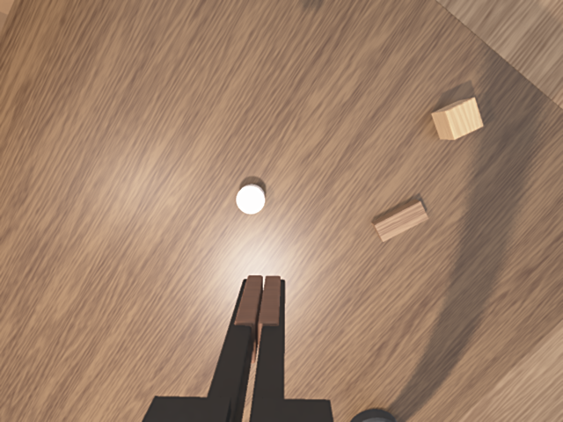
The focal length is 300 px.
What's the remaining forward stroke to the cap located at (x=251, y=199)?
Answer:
Close to 27.4 cm.
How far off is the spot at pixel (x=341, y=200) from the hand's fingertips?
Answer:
Roughly 31.0 cm.
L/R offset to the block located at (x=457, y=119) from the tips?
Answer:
About 22.2 cm right, I think.
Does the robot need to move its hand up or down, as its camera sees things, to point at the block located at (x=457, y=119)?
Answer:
Shift up.
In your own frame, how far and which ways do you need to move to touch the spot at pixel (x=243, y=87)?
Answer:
Shift 4.7 cm left, 13.9 cm up and 29.3 cm forward.
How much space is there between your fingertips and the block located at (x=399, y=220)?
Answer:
Approximately 33.1 cm.
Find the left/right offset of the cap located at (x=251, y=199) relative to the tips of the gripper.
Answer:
3.8 cm left, more or less.
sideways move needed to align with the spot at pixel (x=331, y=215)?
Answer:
Estimate: 7.6 cm right.
